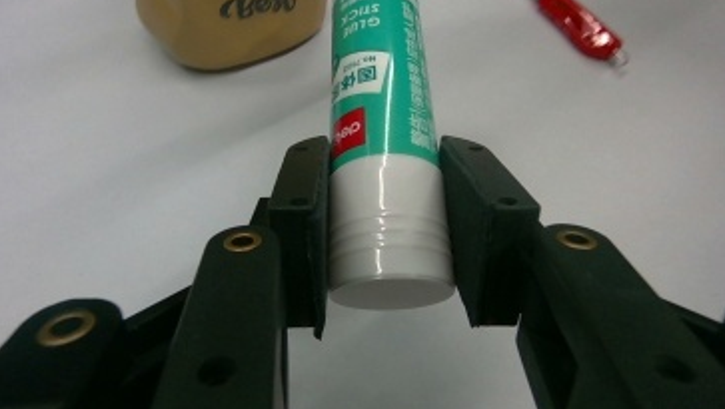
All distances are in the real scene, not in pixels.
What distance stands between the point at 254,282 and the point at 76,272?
11.0cm

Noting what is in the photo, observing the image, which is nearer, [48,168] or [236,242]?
[236,242]

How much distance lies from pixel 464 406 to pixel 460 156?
80 millimetres

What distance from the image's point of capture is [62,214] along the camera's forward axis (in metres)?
0.151

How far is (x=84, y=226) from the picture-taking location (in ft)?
0.489

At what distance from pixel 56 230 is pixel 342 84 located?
120 mm

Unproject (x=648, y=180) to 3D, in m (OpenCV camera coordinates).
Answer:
(0.115, -0.010, 0.175)

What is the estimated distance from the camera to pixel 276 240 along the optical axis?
72 millimetres

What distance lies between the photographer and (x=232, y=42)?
17.9cm

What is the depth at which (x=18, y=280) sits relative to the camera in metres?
0.137

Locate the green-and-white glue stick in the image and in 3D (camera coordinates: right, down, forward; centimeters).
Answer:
[372,104], at (0.2, -2.0, 8.7)

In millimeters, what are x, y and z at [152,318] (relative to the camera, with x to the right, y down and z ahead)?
(-34, 18, 69)

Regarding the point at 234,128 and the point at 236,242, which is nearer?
the point at 236,242

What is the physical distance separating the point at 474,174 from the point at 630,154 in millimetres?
140

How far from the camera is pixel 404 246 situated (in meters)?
0.078

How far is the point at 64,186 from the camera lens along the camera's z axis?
0.516 ft

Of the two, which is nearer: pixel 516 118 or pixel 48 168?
pixel 48 168

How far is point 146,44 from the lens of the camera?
20.2 cm
